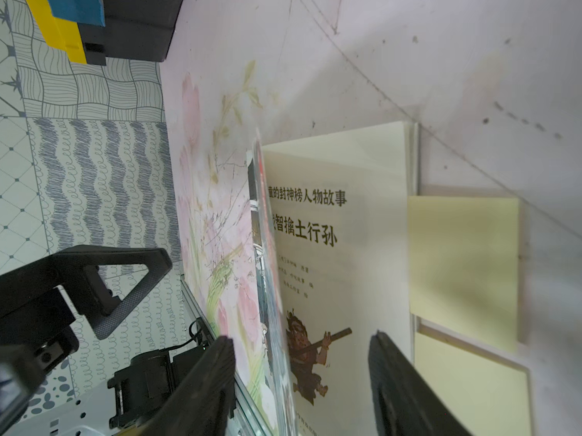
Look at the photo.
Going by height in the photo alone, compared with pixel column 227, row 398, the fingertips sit higher.
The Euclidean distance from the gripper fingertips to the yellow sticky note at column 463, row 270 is 7.0 cm.
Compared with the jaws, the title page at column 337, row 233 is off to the right.
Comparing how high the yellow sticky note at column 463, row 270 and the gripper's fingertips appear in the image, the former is higher.
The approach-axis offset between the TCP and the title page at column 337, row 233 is 7.6 cm.
